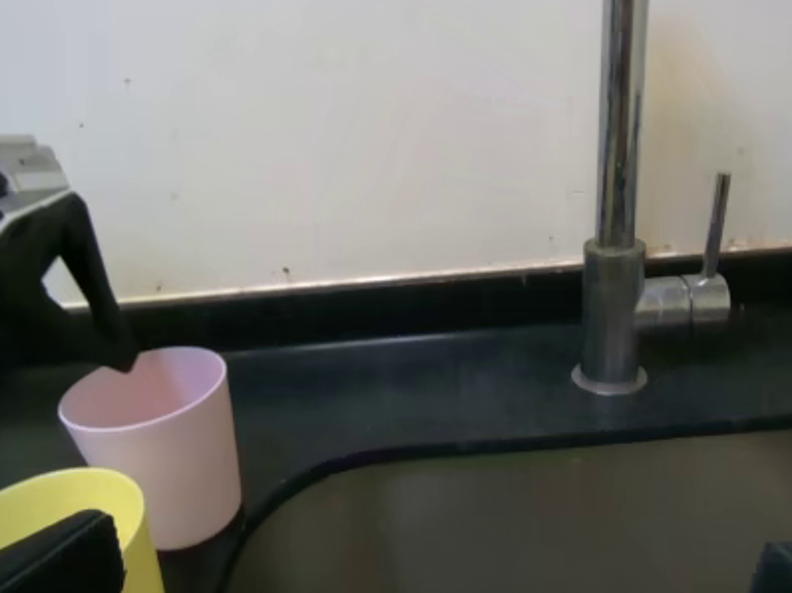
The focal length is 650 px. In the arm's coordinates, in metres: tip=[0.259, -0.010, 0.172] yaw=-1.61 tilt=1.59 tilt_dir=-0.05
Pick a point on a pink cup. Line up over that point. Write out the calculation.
Pink cup: pixel (162, 436)
Spot straight below the gripper: below the picture
Offset right in the picture ~ -0.136 m
Offset up in the picture ~ 0.165 m
Picture right, in the arm's axes = (cos(yaw), sin(yaw)) = (cos(-1.61), sin(-1.61)) = (-0.039, -0.999)
Picture up, in the arm's axes = (-sin(yaw), cos(yaw)) = (0.999, -0.039)
Move = offset right * picture right + offset up * picture up = -0.136 * (-0.039, -0.999) + 0.165 * (0.999, -0.039) = (0.170, 0.129) m
Goal = tip + move = (0.259, -0.010) + (0.170, 0.129) = (0.429, 0.119) m
Distance to move = sqrt(0.170**2 + 0.129**2) = 0.213 m
Lined up to begin with (within 0.02 m)? 0.213 >= 0.02, so no
